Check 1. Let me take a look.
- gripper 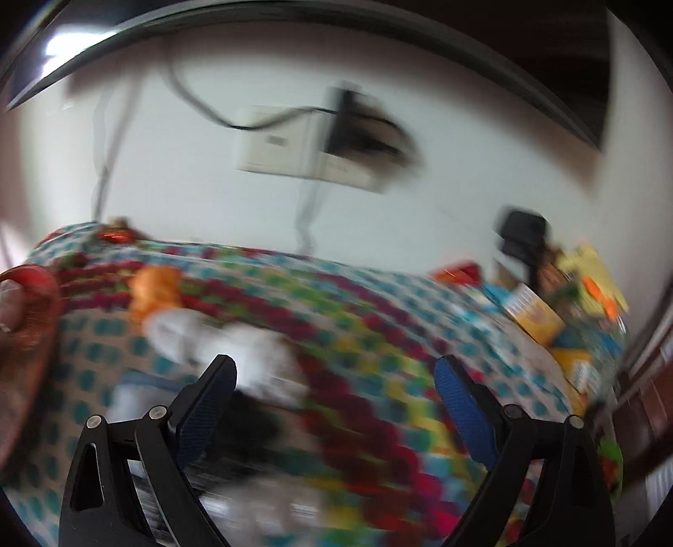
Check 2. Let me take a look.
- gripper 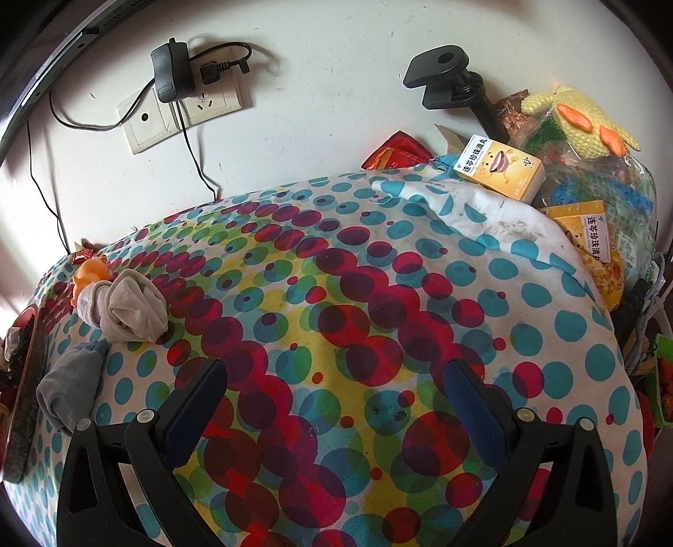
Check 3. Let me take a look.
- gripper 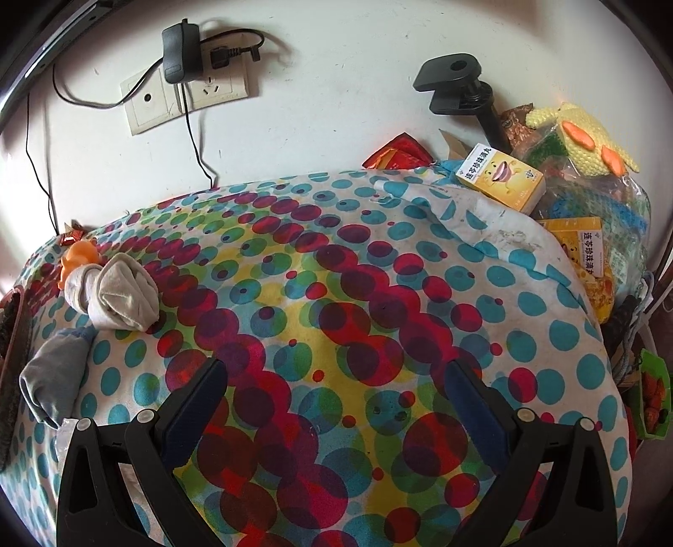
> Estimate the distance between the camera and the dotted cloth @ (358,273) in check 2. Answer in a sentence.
In camera coordinates, the dotted cloth @ (358,273) in check 2 has a depth of 19.2 cm.
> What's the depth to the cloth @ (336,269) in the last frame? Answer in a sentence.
The scene depth at the cloth @ (336,269) in the last frame is 19.0 cm.
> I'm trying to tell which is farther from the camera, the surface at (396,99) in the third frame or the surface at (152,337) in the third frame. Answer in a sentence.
Of the surface at (396,99) in the third frame and the surface at (152,337) in the third frame, the more distant from the viewpoint is the surface at (396,99) in the third frame.
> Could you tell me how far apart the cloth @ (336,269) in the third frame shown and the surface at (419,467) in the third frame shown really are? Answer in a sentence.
The surface at (419,467) in the third frame shown lies at a distance from the cloth @ (336,269) in the third frame shown of about 14.1 cm.
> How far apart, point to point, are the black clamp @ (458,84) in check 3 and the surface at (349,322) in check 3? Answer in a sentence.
In the real scene, the black clamp @ (458,84) in check 3 and the surface at (349,322) in check 3 are separated by 25.2 cm, point to point.
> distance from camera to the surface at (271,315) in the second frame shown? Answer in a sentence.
The distance from the camera to the surface at (271,315) in the second frame shown is 17.8 cm.
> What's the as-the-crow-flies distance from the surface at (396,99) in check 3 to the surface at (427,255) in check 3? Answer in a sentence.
The distance separating the surface at (396,99) in check 3 and the surface at (427,255) in check 3 is roughly 21.6 cm.
